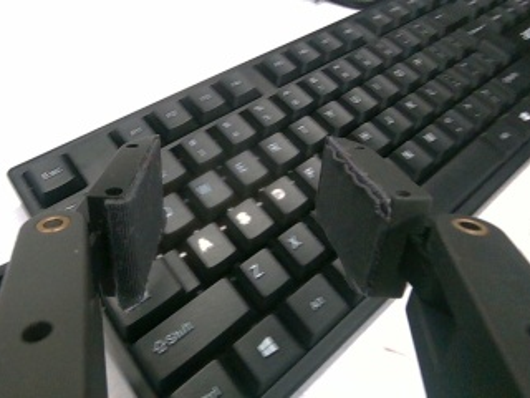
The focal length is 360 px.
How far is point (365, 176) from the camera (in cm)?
8.7
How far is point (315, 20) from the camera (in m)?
0.253
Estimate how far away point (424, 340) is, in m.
0.072
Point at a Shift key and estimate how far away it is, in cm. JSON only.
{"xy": [174, 350], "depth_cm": 11.2}
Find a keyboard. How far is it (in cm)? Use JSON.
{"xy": [414, 78], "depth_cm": 19.3}
